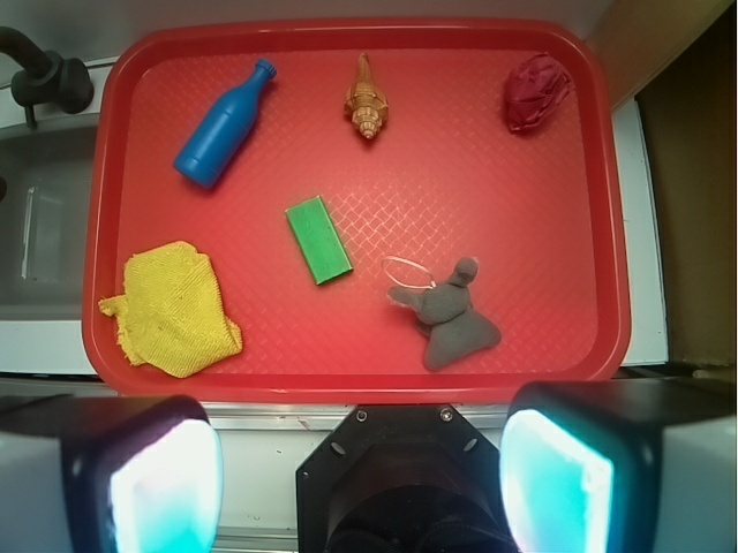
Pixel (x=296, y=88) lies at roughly 0.310m from the camera.
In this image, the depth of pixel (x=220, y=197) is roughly 0.300m.
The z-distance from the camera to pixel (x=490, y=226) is 0.295m.
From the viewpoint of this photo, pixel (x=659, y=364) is 0.288m away.
